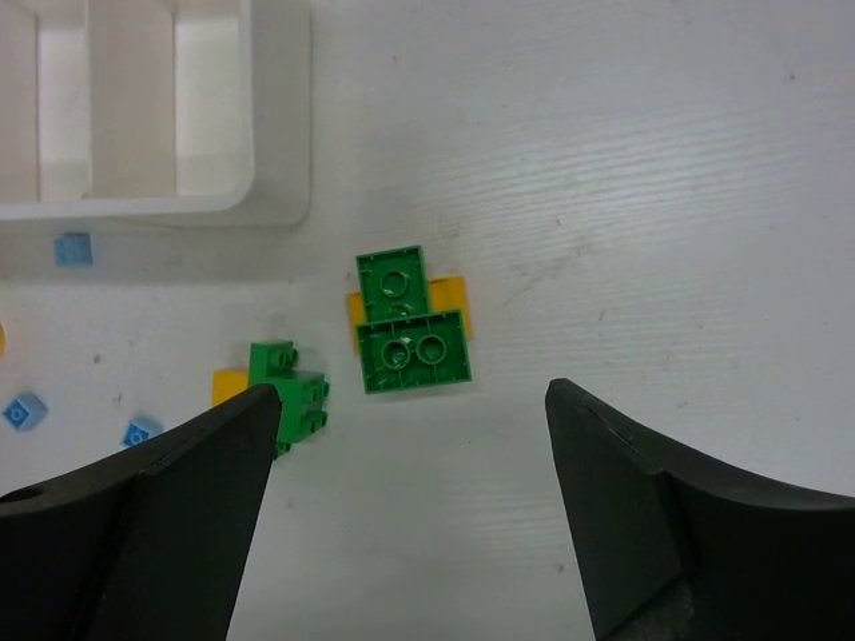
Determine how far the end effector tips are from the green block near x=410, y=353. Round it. 0.08 meters.
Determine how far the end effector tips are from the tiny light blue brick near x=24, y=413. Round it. 0.28 meters.
